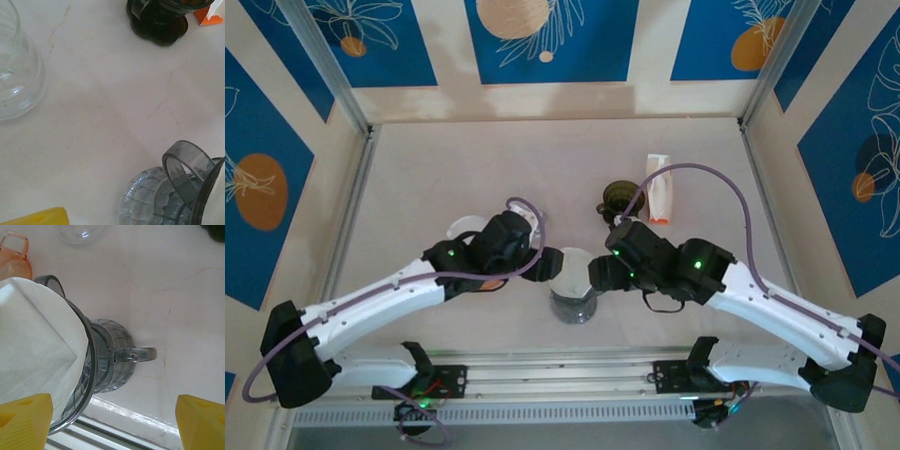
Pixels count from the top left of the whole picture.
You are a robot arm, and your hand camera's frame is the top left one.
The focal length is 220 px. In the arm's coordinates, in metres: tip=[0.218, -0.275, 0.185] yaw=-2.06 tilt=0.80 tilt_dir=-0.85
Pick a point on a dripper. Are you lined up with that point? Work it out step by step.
Dripper: at (180, 223)
Where the gripper would land, going straight down: (95, 208)
Gap right in the image ≈ 0.052 m
Gap up in the image ≈ -0.011 m
Image right, in the arm's axes = (cos(yaw), sin(yaw)) = (cos(-2.06), sin(-2.06)) = (-0.470, -0.883)
Image up, in the arm's axes = (-sin(yaw), cos(yaw)) = (0.883, -0.470)
Move = gap right × image right + gap up × image up = 0.052 × (-0.470, -0.883) + (-0.011) × (0.883, -0.470) = (-0.034, -0.041) m
Target = tip + move = (0.218, -0.275) + (-0.034, -0.041) = (0.184, -0.316) m
Length of the move = √((-0.034)² + (-0.041)²) = 0.053 m
Lined up (within 0.02 m)? 0.053 ≥ 0.02, so no
